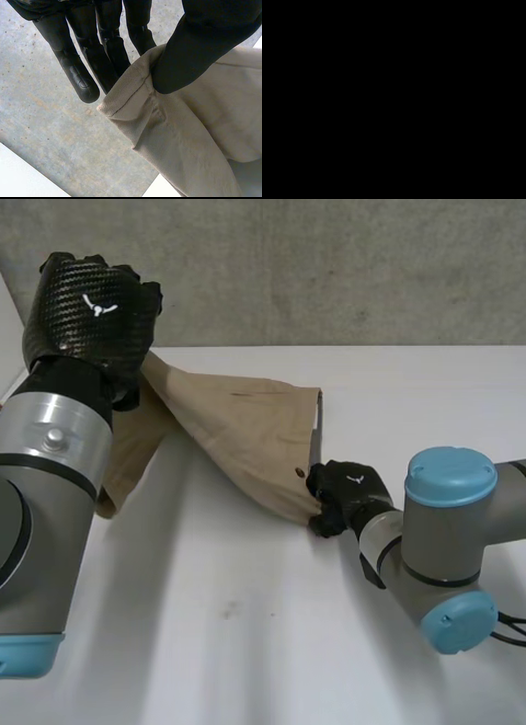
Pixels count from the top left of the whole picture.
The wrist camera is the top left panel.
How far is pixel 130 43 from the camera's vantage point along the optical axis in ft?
2.348

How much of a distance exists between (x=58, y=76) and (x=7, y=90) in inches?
8.57

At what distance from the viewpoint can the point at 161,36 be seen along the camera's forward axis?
0.727 metres

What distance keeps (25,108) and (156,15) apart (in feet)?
2.302

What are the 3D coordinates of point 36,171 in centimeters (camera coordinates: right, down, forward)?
(-38.6, 29.2, 64.7)

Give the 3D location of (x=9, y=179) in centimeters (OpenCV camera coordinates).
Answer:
(-41.0, 26.6, 53.7)

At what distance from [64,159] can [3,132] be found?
27.4 centimetres

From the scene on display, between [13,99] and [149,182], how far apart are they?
0.681m

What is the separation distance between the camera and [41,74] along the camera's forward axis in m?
0.681

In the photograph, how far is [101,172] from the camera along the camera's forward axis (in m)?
0.687

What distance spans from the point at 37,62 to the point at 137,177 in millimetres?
657

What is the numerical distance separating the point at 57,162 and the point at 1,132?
262mm

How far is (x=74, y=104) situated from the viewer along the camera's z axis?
27.09 inches

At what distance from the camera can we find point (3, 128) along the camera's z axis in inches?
26.08

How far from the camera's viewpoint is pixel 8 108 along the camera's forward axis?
0.666m

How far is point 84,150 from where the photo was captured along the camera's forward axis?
2.246ft

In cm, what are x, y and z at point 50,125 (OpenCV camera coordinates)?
(-34.3, 10.6, 67.8)

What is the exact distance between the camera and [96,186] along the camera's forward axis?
684 millimetres
